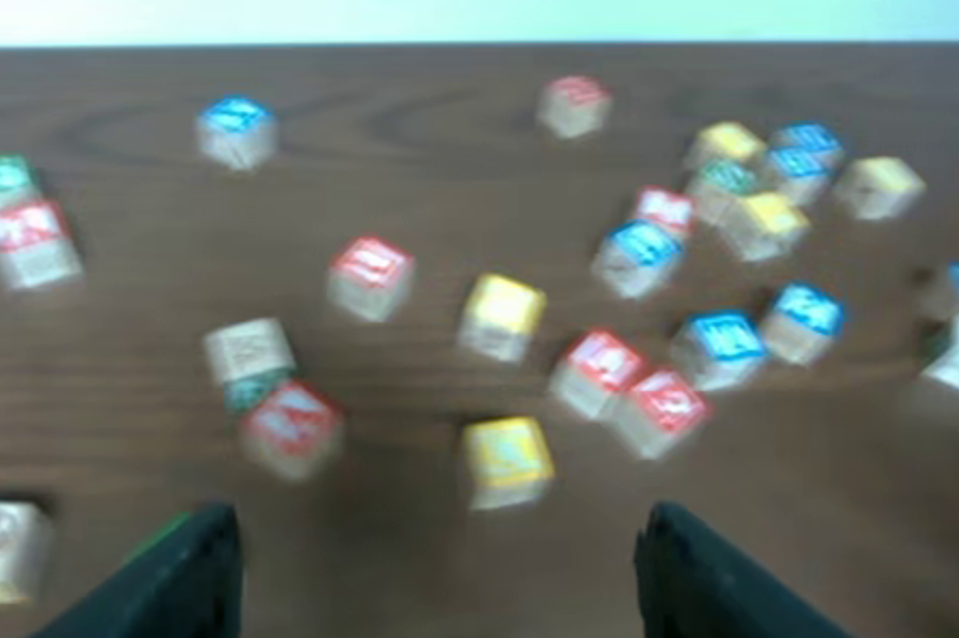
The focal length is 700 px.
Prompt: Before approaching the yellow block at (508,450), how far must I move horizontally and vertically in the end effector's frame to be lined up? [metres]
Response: The in-plane displacement from the gripper axis to the yellow block at (508,450) amounts to 0.033 metres to the right and 0.129 metres down.

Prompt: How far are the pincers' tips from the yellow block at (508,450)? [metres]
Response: The fingertips are 0.227 metres from the yellow block at (508,450).

